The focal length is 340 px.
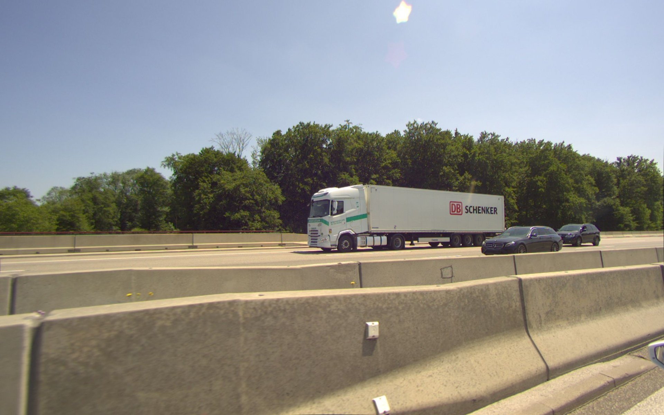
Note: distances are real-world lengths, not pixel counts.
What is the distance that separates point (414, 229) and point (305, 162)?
38968mm

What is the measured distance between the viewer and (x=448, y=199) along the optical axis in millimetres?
24792

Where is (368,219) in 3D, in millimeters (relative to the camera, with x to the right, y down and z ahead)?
(2109, 582, 21020)

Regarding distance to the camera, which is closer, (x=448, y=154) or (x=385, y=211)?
(x=385, y=211)

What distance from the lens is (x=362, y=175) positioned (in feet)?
226

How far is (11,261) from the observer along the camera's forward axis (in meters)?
14.9

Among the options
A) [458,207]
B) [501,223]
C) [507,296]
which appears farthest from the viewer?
[501,223]

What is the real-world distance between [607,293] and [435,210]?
20260mm

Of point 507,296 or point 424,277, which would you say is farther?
point 424,277

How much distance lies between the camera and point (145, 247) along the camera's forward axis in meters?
20.3

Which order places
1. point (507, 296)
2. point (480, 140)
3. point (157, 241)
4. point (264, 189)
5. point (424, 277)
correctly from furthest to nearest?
point (480, 140) → point (264, 189) → point (157, 241) → point (424, 277) → point (507, 296)

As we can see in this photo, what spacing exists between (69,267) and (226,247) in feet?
33.9

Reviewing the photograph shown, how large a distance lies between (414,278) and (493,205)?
25139 mm

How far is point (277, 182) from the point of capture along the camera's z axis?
62599 millimetres

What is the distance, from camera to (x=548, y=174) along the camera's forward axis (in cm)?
7651

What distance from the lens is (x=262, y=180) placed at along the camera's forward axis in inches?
1975

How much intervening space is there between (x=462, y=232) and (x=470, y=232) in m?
0.84

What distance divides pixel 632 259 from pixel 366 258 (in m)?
9.55

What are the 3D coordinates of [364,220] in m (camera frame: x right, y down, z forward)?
(1.82, 0.63, 20.91)

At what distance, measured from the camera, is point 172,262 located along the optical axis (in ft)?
46.9

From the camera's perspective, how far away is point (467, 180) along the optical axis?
6700cm

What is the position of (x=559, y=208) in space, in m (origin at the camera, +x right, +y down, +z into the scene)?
(51.00, -0.40, 77.16)

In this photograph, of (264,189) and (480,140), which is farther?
(480,140)
